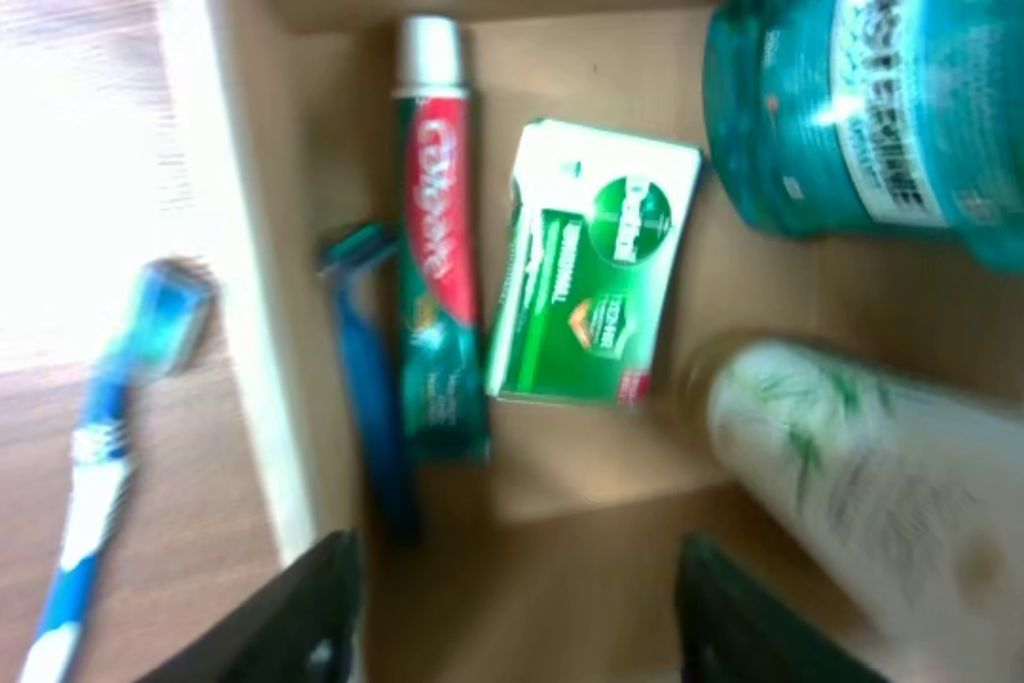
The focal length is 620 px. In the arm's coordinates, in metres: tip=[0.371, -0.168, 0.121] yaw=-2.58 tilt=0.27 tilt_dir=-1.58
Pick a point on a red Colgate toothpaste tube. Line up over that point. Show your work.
Red Colgate toothpaste tube: pixel (438, 302)
Going straight down, the gripper lands at: (470, 365)
Offset right in the image: about -0.010 m
Offset up in the image: about 0.022 m
Image right, in the arm's axes = (cos(yaw), sin(yaw)) = (cos(-2.58), sin(-2.58)) = (-0.846, -0.533)
Image up, in the arm's axes = (-sin(yaw), cos(yaw)) = (0.533, -0.846)
Move = offset right * image right + offset up * image up = -0.010 * (-0.846, -0.533) + 0.022 * (0.533, -0.846) = (0.020, -0.013) m
New position = tip + move = (0.371, -0.168) + (0.020, -0.013) = (0.391, -0.181) m
Length of the move = sqrt(0.020^2 + (-0.013)^2) = 0.024 m
Lined up already (within 0.02 m)? 0.024 >= 0.02, so no
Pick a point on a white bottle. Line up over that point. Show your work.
White bottle: pixel (952, 509)
Going straight down, the gripper lands at: (470, 365)
Offset right in the image: about 0.094 m
Offset up in the image: about -0.007 m
Image right, in the arm's axes = (cos(yaw), sin(yaw)) = (cos(-2.58), sin(-2.58)) = (-0.846, -0.533)
Image up, in the arm's axes = (-sin(yaw), cos(yaw)) = (0.533, -0.846)
Move = offset right * image right + offset up * image up = 0.094 * (-0.846, -0.533) + (-0.007) * (0.533, -0.846) = (-0.083, -0.044) m
New position = tip + move = (0.371, -0.168) + (-0.083, -0.044) = (0.288, -0.212) m
Length of the move = sqrt((-0.083)^2 + (-0.044)^2) = 0.094 m
Lined up already (within 0.02 m)? 0.094 >= 0.02, so no
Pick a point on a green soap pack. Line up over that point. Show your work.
Green soap pack: pixel (603, 183)
Going straight down, the gripper lands at: (470, 365)
Offset right in the image: about 0.040 m
Offset up in the image: about 0.060 m
Image right, in the arm's axes = (cos(yaw), sin(yaw)) = (cos(-2.58), sin(-2.58)) = (-0.846, -0.533)
Image up, in the arm's axes = (-sin(yaw), cos(yaw)) = (0.533, -0.846)
Move = offset right * image right + offset up * image up = 0.040 * (-0.846, -0.533) + 0.060 * (0.533, -0.846) = (-0.002, -0.072) m
New position = tip + move = (0.371, -0.168) + (-0.002, -0.072) = (0.369, -0.240) m
Length of the move = sqrt((-0.002)^2 + (-0.072)^2) = 0.072 m
Lined up already (within 0.02 m)? 0.072 >= 0.02, so no
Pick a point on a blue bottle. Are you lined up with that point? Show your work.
Blue bottle: pixel (920, 116)
Going straight down, the gripper lands at: (470, 365)
Offset right in the image: about 0.088 m
Offset up in the image: about 0.072 m
Image right, in the arm's axes = (cos(yaw), sin(yaw)) = (cos(-2.58), sin(-2.58)) = (-0.846, -0.533)
Image up, in the arm's axes = (-sin(yaw), cos(yaw)) = (0.533, -0.846)
Move = offset right * image right + offset up * image up = 0.088 * (-0.846, -0.533) + 0.072 * (0.533, -0.846) = (-0.036, -0.108) m
New position = tip + move = (0.371, -0.168) + (-0.036, -0.108) = (0.335, -0.276) m
Length of the move = sqrt((-0.036)^2 + (-0.108)^2) = 0.114 m
Lined up (within 0.02 m)? 0.114 >= 0.02, so no
